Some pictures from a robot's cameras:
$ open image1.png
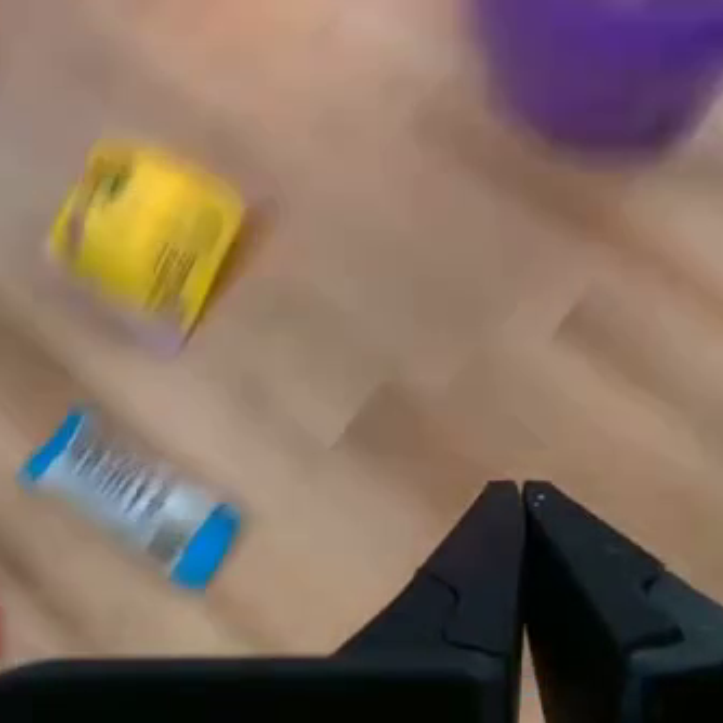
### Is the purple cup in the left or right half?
Right

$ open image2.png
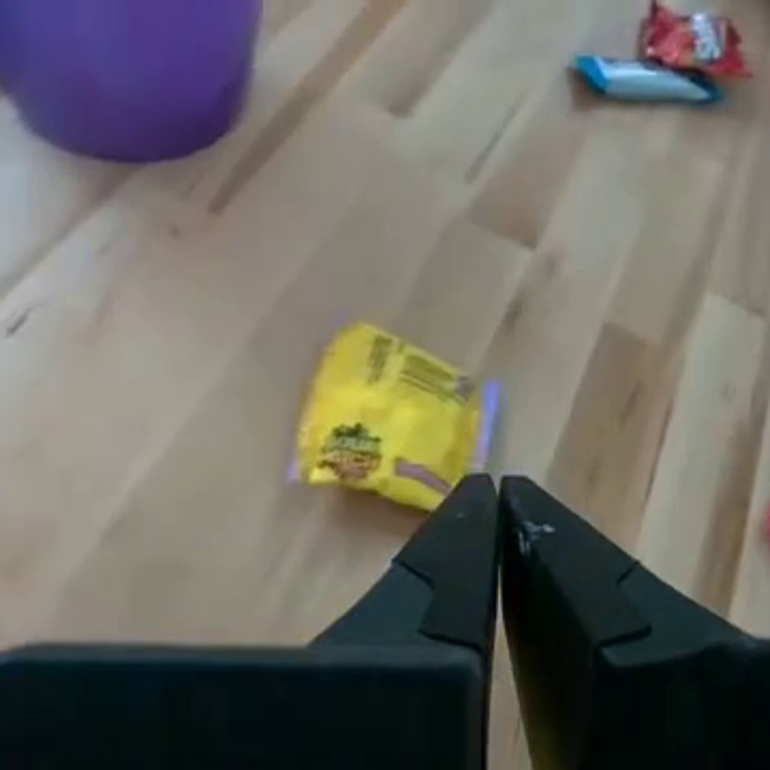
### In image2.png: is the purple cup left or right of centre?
Left

